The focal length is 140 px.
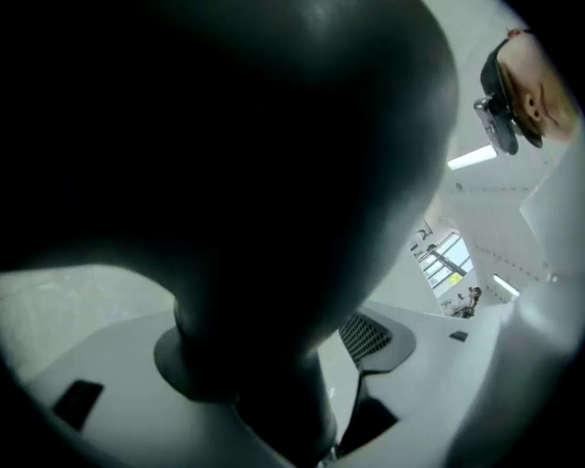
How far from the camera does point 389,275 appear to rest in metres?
0.574
